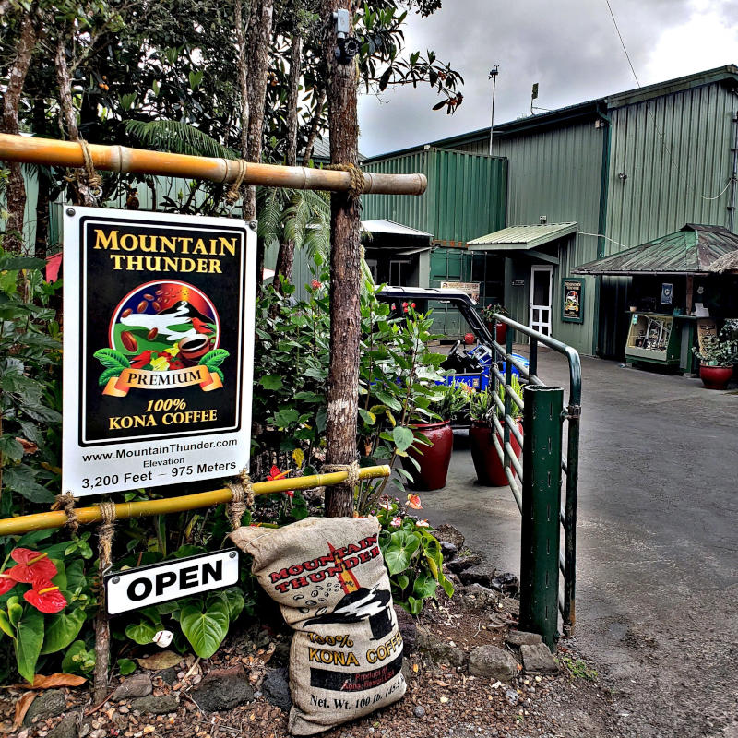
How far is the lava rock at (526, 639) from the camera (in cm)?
316.8
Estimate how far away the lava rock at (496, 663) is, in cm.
299.4
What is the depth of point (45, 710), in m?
2.484
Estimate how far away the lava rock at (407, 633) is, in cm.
302.0
